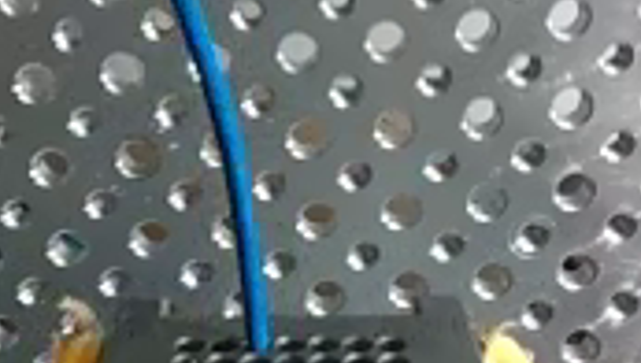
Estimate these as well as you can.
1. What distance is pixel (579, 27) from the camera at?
It's 10.0 inches away.
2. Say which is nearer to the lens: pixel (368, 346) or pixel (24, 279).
Pretty sure it's pixel (368, 346).
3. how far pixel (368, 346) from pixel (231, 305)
5.9 inches
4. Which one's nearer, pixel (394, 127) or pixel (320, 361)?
That would be pixel (320, 361).
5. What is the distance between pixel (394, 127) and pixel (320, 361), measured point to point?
About 5.6 inches.
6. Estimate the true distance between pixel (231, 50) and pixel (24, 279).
3.0 inches
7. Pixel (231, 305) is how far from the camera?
The depth is 10.6 inches.
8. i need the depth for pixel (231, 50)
I'd say 9.9 inches.
